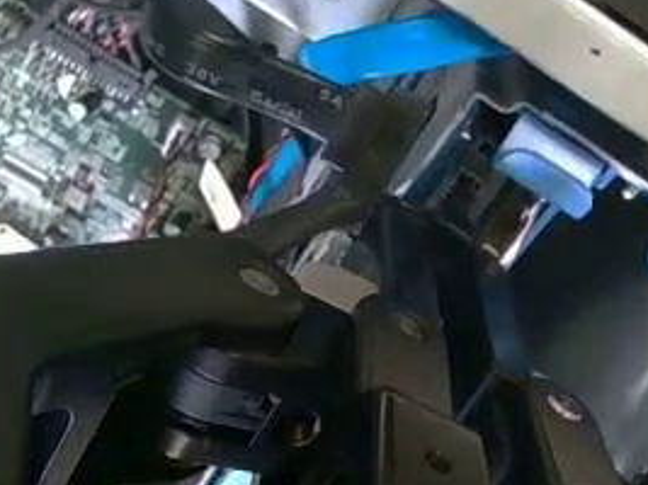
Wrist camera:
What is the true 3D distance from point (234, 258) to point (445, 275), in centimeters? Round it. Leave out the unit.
5
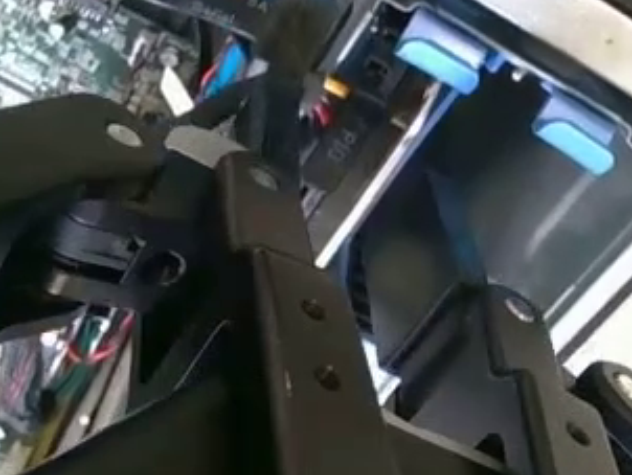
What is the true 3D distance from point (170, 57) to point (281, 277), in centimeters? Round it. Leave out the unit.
22
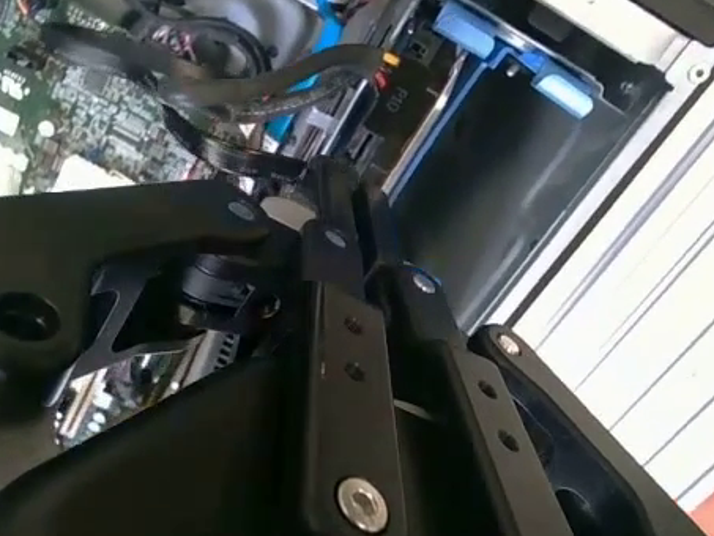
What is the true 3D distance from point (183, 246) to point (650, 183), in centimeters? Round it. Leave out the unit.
31
